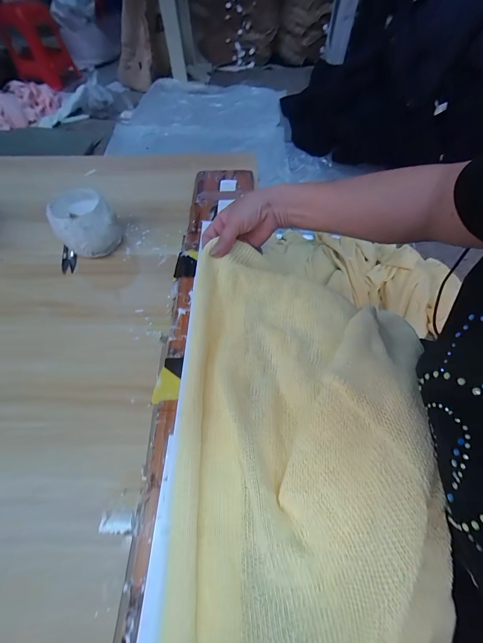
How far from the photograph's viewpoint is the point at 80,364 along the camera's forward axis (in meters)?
0.355

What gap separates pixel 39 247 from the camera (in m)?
0.470

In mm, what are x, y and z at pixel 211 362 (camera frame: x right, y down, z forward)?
(-37, 51, 330)

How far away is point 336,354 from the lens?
0.286m

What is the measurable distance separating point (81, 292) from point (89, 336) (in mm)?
88

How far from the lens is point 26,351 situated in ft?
1.180

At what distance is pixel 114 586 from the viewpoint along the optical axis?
0.242 metres

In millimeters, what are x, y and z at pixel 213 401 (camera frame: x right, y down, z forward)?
(-32, 92, 308)

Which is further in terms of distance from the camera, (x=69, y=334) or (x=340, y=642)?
(x=69, y=334)

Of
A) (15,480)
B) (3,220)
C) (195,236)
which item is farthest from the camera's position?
(3,220)

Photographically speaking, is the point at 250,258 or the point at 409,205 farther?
the point at 250,258

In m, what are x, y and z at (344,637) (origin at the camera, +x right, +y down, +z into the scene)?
(0.076, 0.232, 0.197)

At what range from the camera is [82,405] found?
0.328m

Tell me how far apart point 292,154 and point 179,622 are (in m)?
2.316

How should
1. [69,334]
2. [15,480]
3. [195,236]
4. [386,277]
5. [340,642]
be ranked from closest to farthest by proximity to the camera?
1. [340,642]
2. [15,480]
3. [69,334]
4. [195,236]
5. [386,277]

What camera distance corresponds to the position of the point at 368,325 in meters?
0.317

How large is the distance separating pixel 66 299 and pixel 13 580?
0.323 m

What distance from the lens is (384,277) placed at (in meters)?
1.021

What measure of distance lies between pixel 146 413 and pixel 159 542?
0.126m

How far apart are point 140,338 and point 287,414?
220 millimetres

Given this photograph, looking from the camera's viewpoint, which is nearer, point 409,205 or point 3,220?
point 409,205

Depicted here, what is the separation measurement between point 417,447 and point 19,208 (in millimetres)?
727

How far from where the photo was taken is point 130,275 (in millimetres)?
436
